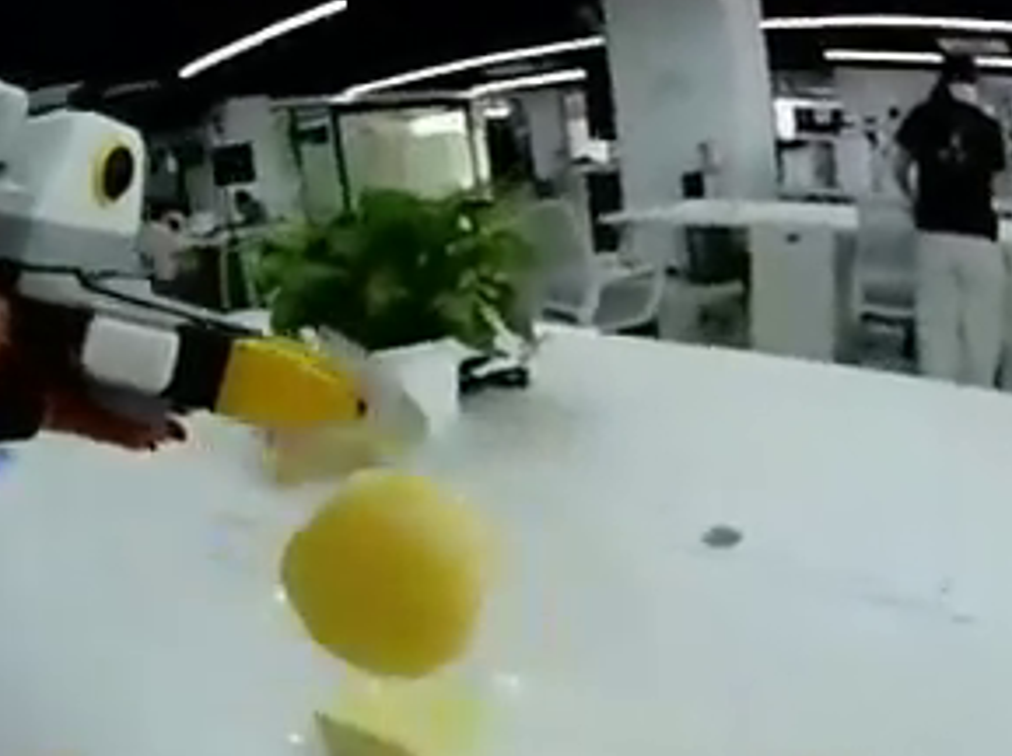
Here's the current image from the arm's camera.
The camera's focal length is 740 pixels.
Which of the green plant or the round yellow silicone sample would be the wrong answer to 'which is bigger in real life?'
the round yellow silicone sample
If the green plant were tagged 'small' and the round yellow silicone sample tagged 'large', would the tags be wrong?
yes
If the green plant and the round yellow silicone sample were lined up directly in front of the lens without changing how far each is from it, which would stay fully visible, the green plant or the round yellow silicone sample?
the round yellow silicone sample
If paint floods the photo upward from the bottom, does the round yellow silicone sample stay clear of it longer than the green plant?
no
